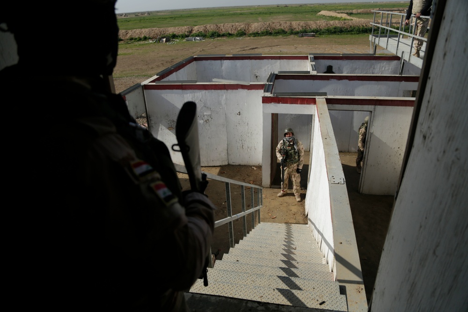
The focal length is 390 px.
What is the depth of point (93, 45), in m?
1.616
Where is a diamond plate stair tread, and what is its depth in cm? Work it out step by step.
Position in the image: (273, 281)
Edges: (208, 273), (339, 287)
Size in the image = sqrt((339 - 208)^2 + (287 - 273)^2) = 132 px
True size: about 89.5 cm
Depth = focal length * true size / size in the image = 390 * 89.5 / 132 = 264.4 cm
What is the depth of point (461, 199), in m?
1.465
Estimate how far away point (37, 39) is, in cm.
155.6
